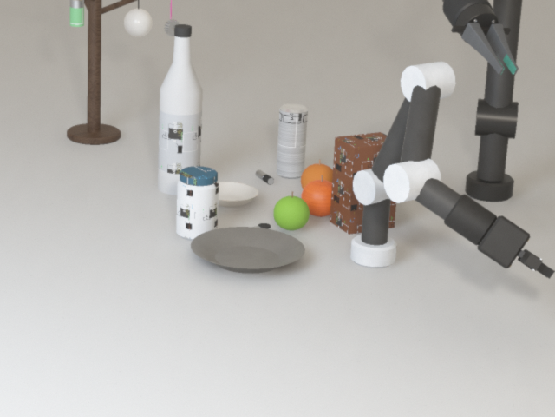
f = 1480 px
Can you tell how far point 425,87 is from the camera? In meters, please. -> Roughly 2.19 meters.
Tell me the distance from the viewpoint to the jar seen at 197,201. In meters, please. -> I'd say 2.42 meters.
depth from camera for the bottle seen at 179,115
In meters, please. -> Roughly 2.61 meters from the viewpoint.
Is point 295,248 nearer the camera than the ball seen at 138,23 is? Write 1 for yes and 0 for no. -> 1
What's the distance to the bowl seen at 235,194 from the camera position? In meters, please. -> 2.67 meters, roughly.
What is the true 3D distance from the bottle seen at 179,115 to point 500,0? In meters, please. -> Best guess: 0.61 meters.
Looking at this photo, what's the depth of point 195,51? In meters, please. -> Depth: 3.68 meters.
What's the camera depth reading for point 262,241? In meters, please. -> Roughly 2.44 meters from the viewpoint.
